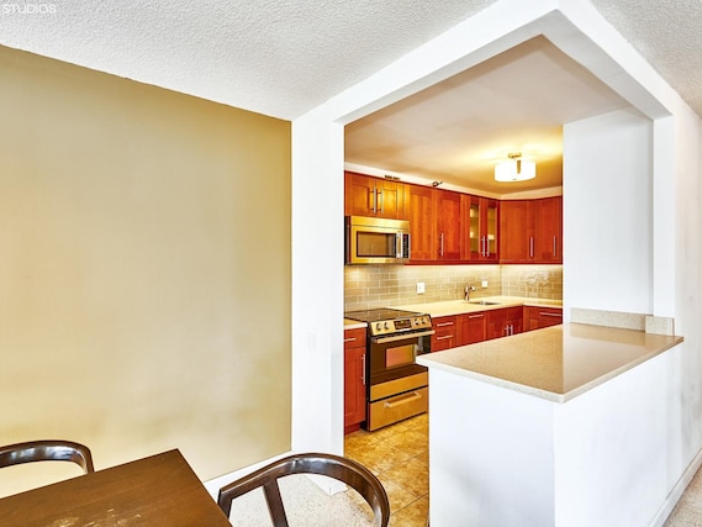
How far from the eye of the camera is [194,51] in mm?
1875

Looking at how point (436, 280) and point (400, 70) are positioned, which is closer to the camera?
point (400, 70)

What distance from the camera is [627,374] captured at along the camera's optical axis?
1.83 meters

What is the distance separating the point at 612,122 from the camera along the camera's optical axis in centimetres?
272

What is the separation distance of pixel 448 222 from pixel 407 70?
2.97 m

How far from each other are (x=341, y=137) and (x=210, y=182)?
0.84 metres

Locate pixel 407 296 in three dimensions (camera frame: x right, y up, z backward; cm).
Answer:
(65, -38, -463)

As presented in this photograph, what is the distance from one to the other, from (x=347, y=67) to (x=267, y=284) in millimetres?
1397

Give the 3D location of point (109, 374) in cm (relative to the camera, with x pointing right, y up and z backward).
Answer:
(-125, -57, -210)

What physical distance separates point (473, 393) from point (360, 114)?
159 cm

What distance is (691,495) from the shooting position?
2.37m

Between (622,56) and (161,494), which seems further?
(622,56)

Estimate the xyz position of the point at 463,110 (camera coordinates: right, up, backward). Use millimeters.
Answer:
(738, 1006, -2673)

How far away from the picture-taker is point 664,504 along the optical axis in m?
2.15

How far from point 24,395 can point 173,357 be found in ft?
2.18

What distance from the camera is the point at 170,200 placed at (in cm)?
230

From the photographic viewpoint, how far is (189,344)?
2.36 m

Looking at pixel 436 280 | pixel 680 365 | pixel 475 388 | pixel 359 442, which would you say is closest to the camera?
pixel 475 388

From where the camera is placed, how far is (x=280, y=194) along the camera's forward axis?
274 cm

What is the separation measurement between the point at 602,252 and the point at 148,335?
9.59 ft

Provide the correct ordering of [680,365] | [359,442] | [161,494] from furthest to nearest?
1. [359,442]
2. [680,365]
3. [161,494]

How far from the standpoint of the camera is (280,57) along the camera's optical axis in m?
1.93

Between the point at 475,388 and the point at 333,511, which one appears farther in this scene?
the point at 333,511
